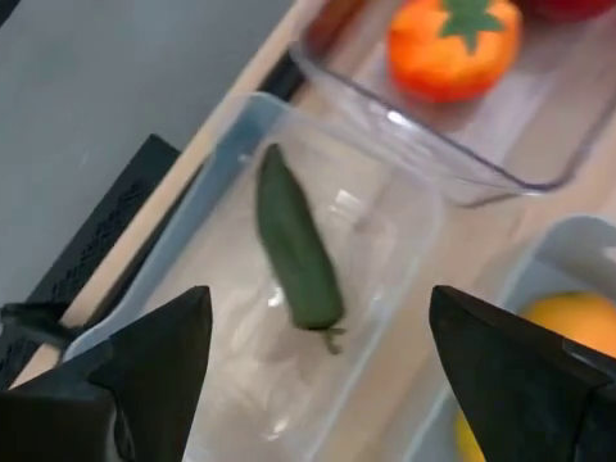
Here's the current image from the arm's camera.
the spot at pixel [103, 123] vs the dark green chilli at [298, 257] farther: spot at pixel [103, 123]
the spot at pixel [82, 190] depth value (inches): 48.3
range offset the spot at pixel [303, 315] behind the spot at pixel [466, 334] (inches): 6.5
